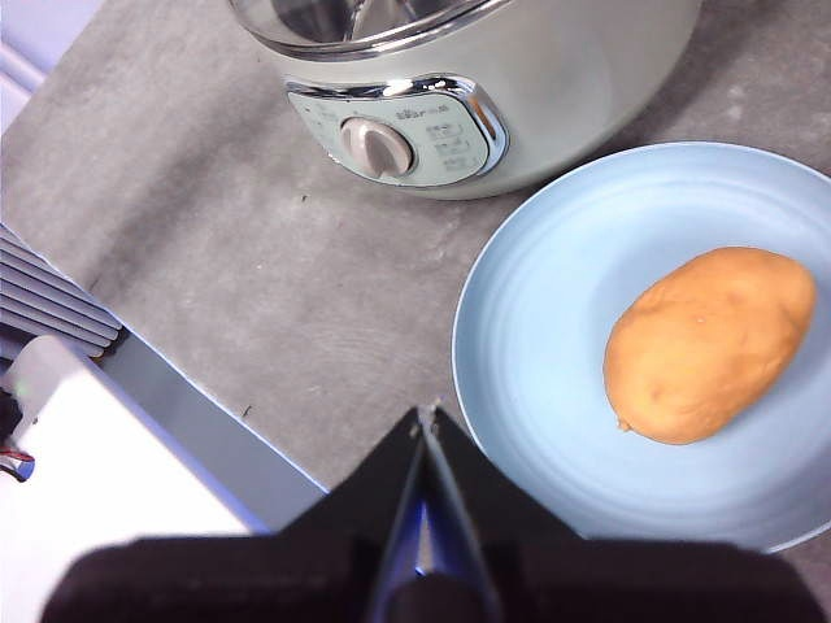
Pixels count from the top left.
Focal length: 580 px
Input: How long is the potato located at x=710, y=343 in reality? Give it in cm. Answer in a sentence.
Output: At full length, the potato located at x=710, y=343 measures close to 9.2 cm.
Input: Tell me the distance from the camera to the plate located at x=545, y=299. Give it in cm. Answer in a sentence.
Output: In this image, the depth of the plate located at x=545, y=299 is roughly 31.8 cm.
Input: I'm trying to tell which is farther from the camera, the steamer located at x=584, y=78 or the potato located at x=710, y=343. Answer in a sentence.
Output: Depth comparison of the steamer located at x=584, y=78 and the potato located at x=710, y=343: the farther is the steamer.
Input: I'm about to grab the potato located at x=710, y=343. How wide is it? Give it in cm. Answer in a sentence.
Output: The potato located at x=710, y=343 is approximately 6.0 cm in width.
